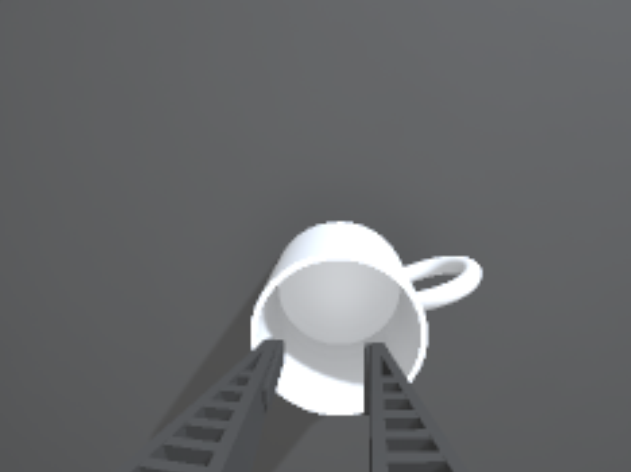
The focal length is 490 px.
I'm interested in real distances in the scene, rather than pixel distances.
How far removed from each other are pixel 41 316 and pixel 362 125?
0.261m

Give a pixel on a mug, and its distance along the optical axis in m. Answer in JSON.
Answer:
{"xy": [349, 311], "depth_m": 0.298}

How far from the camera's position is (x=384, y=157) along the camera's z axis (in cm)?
28.4

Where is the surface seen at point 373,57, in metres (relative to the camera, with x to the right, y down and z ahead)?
(0.033, -0.104, 0.273)

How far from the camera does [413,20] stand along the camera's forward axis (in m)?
0.267

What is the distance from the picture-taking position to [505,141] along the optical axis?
0.912 feet

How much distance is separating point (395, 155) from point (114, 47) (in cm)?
19.0

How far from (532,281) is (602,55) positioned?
157 millimetres

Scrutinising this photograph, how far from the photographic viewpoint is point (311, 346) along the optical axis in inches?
11.43

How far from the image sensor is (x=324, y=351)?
28.9 cm

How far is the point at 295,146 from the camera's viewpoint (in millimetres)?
285

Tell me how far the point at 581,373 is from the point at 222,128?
0.964ft

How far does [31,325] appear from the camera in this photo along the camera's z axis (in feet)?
1.045

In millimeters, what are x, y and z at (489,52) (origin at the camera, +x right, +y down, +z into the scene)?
(104, -110, 268)

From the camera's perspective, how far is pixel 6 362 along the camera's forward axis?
0.327 m
